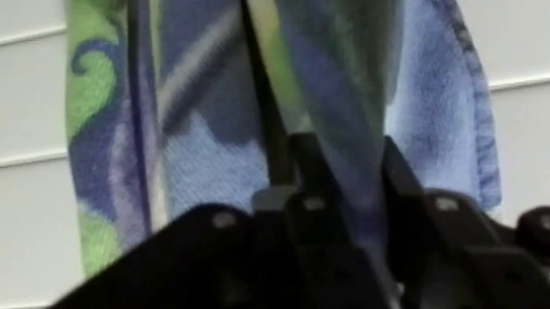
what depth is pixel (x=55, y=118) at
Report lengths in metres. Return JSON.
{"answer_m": 0.321}

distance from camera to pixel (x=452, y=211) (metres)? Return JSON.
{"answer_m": 0.130}

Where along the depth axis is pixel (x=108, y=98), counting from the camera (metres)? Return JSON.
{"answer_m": 0.210}

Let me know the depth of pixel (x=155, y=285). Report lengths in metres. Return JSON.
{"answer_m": 0.101}

